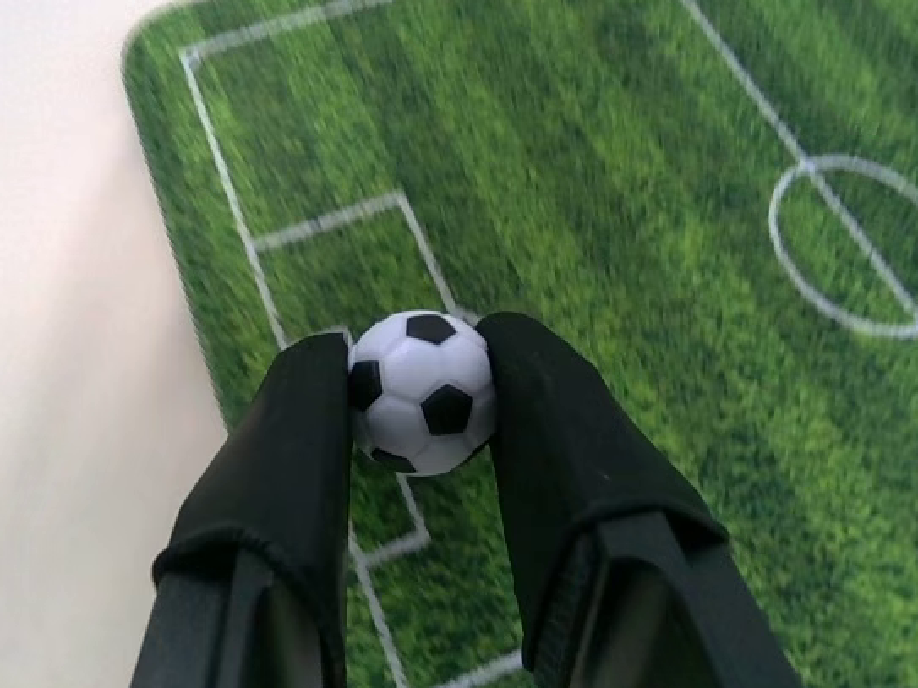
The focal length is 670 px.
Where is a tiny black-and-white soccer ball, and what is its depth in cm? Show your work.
Location: (423, 391)
Opposite edges: (417, 312), (428, 476)
Size in pixels = √((428 - 417)² + (476 - 312)²) = 164 px
Real size ≈ 2.3 cm
Distance from the camera = focal length × real size / size in pixels = 670 × 2.3 / 164 = 9.4 cm
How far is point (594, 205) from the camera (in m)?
0.139
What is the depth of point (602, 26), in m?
0.159
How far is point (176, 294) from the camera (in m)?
0.136
